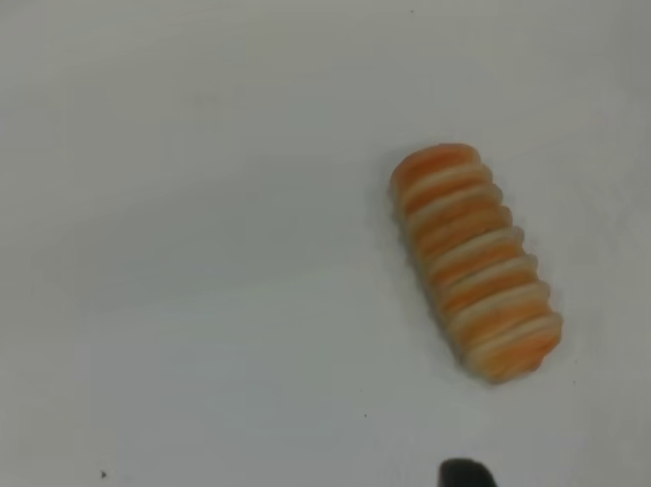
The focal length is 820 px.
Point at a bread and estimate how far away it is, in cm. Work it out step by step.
Pixel: (487, 294)
Edge pixels: (422, 151), (526, 371)
Apparent size = sqrt((526 - 422)**2 + (371 - 151)**2) = 243 px
Real size ~ 14.5 cm
Depth = focal length * real size / apparent size = 820 * 14.5 / 243 = 48.9 cm
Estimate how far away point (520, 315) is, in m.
0.450
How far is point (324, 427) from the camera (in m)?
0.476
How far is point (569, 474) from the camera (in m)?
0.467
